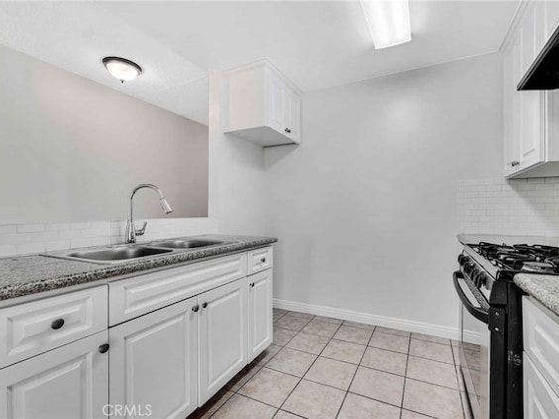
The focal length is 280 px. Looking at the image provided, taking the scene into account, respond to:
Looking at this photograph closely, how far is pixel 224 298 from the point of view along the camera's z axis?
164 centimetres

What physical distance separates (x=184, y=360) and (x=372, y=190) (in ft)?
6.81

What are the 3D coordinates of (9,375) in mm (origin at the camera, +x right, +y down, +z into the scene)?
(-768, 474, 827)

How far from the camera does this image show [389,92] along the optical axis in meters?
2.55

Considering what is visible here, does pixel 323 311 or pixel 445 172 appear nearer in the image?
pixel 445 172

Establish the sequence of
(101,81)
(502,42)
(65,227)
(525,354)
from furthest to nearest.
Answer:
(101,81) > (502,42) > (65,227) > (525,354)

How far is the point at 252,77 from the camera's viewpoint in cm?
248

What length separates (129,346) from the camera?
1145mm

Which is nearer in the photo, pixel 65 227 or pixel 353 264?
pixel 65 227

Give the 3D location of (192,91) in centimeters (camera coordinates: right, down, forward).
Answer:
(-86, -118, 281)

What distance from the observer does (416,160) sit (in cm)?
244

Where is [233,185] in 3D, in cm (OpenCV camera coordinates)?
(-44, -23, 271)

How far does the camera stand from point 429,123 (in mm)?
2382

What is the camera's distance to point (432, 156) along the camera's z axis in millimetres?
2374

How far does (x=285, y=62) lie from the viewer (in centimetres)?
244

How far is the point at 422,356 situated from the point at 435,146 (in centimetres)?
173

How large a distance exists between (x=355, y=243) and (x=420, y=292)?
0.72m

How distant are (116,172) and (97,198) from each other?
32 centimetres

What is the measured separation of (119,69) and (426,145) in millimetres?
2681

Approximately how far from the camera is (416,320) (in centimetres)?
243

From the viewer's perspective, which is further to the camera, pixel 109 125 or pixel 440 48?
pixel 109 125

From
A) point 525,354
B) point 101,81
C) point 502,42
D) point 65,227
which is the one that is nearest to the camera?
point 525,354

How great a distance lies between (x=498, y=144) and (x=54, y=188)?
3.39 meters
